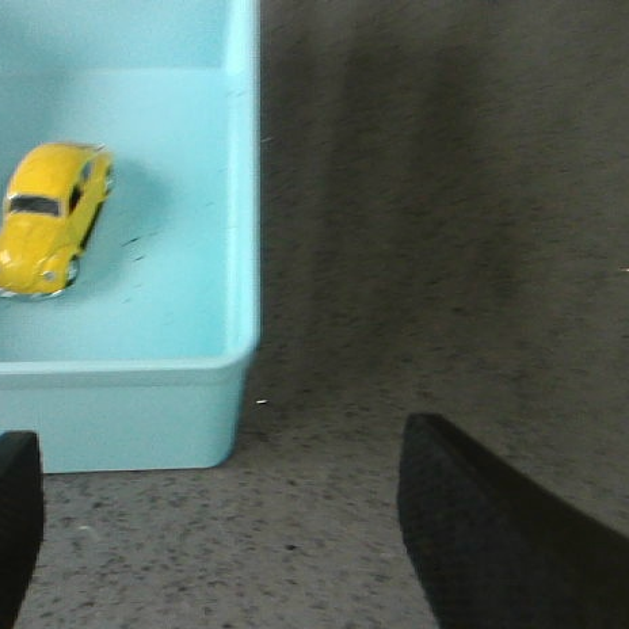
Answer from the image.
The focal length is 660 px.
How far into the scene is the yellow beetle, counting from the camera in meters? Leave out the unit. 0.347
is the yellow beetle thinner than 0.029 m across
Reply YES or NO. NO
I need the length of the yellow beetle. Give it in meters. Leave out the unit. 0.092
